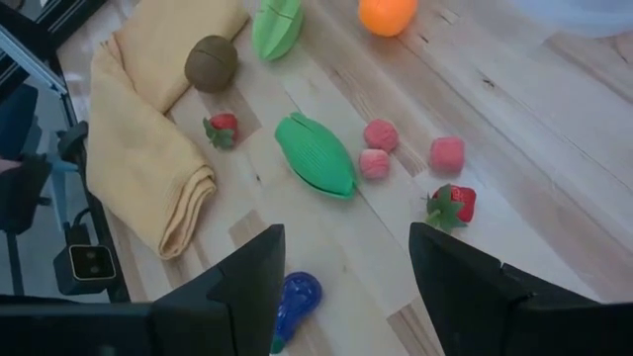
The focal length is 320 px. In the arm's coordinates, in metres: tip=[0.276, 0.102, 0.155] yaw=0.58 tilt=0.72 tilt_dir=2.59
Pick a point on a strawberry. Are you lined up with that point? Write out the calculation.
Strawberry: pixel (221, 125)
Spot straight below the gripper: (404, 256)
Offset right in the image ≈ -0.176 m
Offset up in the image ≈ 0.135 m
Image right, in the arm's axes = (cos(yaw), sin(yaw)) = (cos(0.58), sin(0.58)) = (0.836, 0.548)
Image up, in the arm's axes = (-sin(yaw), cos(yaw)) = (-0.548, 0.836)
Move = offset right × image right + offset up × image up = -0.176 × (0.836, 0.548) + 0.135 × (-0.548, 0.836) = (-0.221, 0.016) m
Target = tip + move = (0.276, 0.102) + (-0.221, 0.016) = (0.055, 0.118) m
Length of the move = √((-0.221)² + 0.016²) = 0.222 m
Lined up (within 0.02 m)? 0.222 ≥ 0.02, so no
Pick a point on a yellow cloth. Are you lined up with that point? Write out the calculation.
Yellow cloth: pixel (148, 169)
Spot straight below the gripper: (404, 256)
Offset right in the image ≈ -0.278 m
Offset up in the image ≈ 0.100 m
Image right, in the arm's axes = (cos(yaw), sin(yaw)) = (cos(0.58), sin(0.58)) = (0.836, 0.548)
Image up, in the arm's axes = (-sin(yaw), cos(yaw)) = (-0.548, 0.836)
Move = offset right × image right + offset up × image up = -0.278 × (0.836, 0.548) + 0.100 × (-0.548, 0.836) = (-0.287, -0.069) m
Target = tip + move = (0.276, 0.102) + (-0.287, -0.069) = (-0.011, 0.033) m
Length of the move = √((-0.287)² + (-0.069)²) = 0.295 m
Lined up (within 0.02 m)? 0.295 ≥ 0.02, so no
